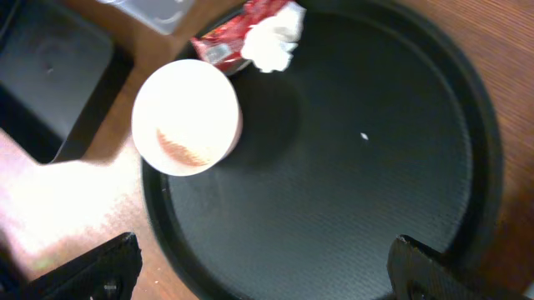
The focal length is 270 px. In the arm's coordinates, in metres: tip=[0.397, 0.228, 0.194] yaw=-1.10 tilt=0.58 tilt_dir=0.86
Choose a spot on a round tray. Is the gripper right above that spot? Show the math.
Round tray: at (362, 165)
Spot straight below the gripper: (310, 200)
Error right in the picture ≈ 0.054 m
Error up in the picture ≈ 0.038 m
Picture right, in the arm's axes = (cos(yaw), sin(yaw)) = (cos(-1.10), sin(-1.10)) = (0.454, -0.891)
Picture up, in the arm's axes = (-sin(yaw), cos(yaw)) = (0.891, 0.454)
Move = error right · picture right + error up · picture up = 0.054 · (0.454, -0.891) + 0.038 · (0.891, 0.454) = (0.058, -0.031) m
New position = tip + move = (0.397, 0.228) + (0.058, -0.031) = (0.455, 0.197) m
Distance to move = √(0.058² + (-0.031)²) = 0.066 m
Lined up (within 0.02 m)? 0.066 ≥ 0.02, so no
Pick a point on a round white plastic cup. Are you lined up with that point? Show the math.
Round white plastic cup: at (188, 86)
Spot straight below the gripper: (310, 200)
Error right in the picture ≈ -0.128 m
Error up in the picture ≈ 0.125 m
Picture right, in the arm's axes = (cos(yaw), sin(yaw)) = (cos(-1.10), sin(-1.10)) = (0.454, -0.891)
Picture up, in the arm's axes = (-sin(yaw), cos(yaw)) = (0.891, 0.454)
Move = error right · picture right + error up · picture up = -0.128 · (0.454, -0.891) + 0.125 · (0.891, 0.454) = (0.053, 0.171) m
New position = tip + move = (0.397, 0.228) + (0.053, 0.171) = (0.450, 0.399) m
Distance to move = √(0.053² + 0.171²) = 0.179 m
Lined up (within 0.02 m)? 0.179 ≥ 0.02, so no
